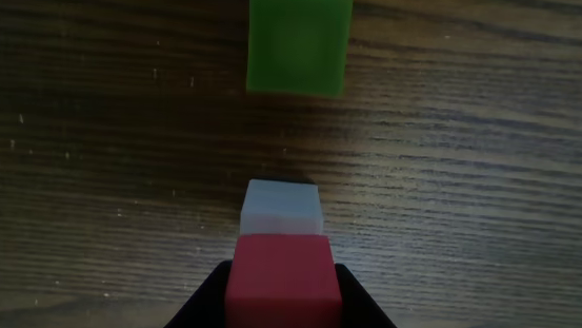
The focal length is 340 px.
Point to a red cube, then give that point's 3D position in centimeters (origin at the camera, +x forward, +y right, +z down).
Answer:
(284,277), at (8.1, -0.2, 2.7)

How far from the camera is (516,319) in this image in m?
0.153

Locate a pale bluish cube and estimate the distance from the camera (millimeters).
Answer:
[280,209], 108 millimeters

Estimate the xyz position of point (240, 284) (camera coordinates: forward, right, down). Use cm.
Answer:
(7.8, -1.2, 2.7)

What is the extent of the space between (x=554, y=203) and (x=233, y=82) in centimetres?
13.0

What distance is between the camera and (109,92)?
11.7cm

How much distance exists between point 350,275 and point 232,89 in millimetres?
71

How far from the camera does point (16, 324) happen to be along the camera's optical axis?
15.0 centimetres

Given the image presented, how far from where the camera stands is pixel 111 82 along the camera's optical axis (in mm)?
116

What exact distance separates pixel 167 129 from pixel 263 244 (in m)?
0.058

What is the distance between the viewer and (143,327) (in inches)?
5.98

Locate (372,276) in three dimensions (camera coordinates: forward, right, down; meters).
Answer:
(0.145, 0.034, 0.047)

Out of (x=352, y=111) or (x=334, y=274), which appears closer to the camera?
(x=334, y=274)

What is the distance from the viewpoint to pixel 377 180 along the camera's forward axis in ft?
0.426

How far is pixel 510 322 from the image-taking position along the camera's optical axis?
0.504 ft

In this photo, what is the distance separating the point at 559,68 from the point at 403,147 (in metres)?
0.057

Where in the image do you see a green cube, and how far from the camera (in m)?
[299, 40], 0.088 m

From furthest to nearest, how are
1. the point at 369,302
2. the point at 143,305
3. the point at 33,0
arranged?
1. the point at 143,305
2. the point at 33,0
3. the point at 369,302

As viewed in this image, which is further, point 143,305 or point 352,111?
point 143,305

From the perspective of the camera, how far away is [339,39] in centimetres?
8.8
